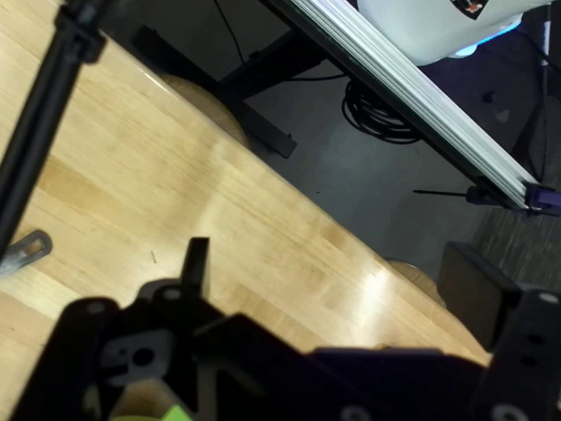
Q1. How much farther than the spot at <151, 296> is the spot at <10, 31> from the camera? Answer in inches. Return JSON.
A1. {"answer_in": 7.3}

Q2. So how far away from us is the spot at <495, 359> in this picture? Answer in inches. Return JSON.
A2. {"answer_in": 3.5}

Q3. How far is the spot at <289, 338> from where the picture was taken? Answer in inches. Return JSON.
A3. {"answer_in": 16.0}

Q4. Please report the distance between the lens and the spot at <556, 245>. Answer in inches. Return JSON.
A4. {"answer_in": 80.6}

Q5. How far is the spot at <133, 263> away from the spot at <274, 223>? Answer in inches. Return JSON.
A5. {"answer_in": 5.1}

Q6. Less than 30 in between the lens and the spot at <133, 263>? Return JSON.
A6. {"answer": true}

